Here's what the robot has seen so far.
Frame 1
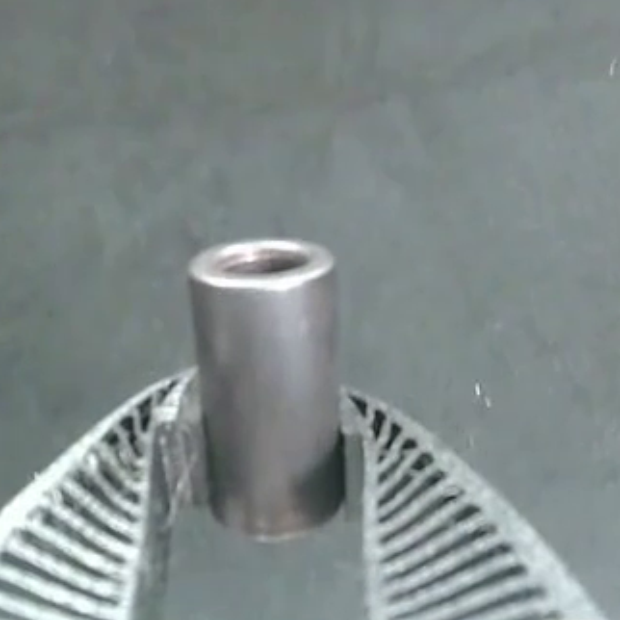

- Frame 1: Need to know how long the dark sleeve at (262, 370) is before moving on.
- 40mm.
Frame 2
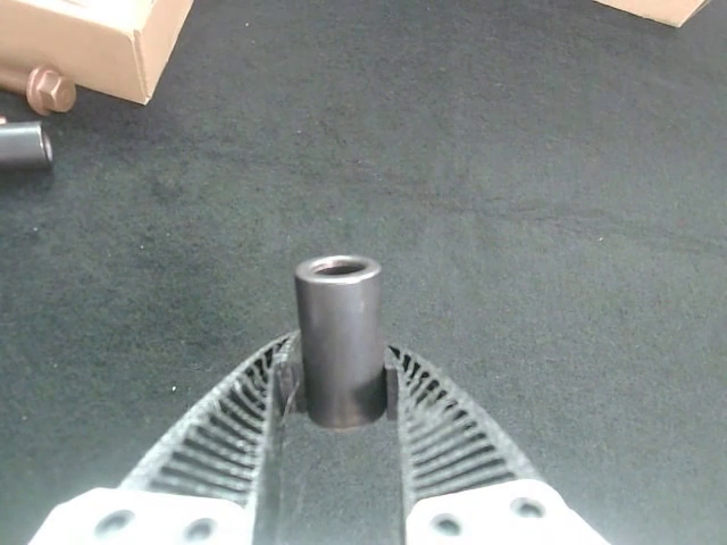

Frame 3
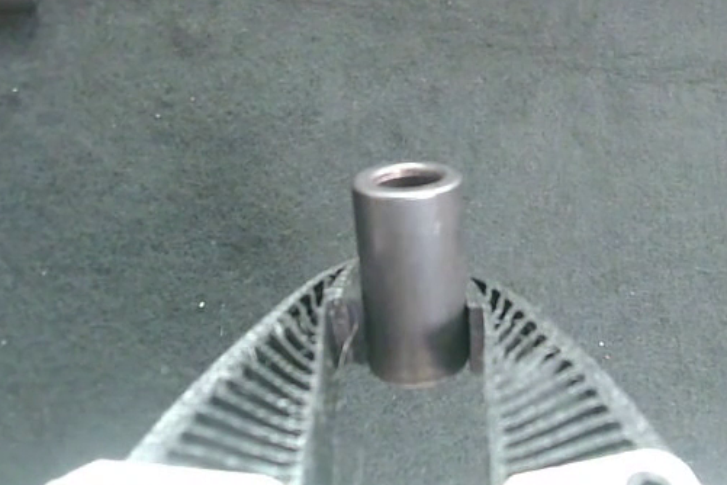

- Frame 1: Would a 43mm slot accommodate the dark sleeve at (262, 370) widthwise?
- Yes.
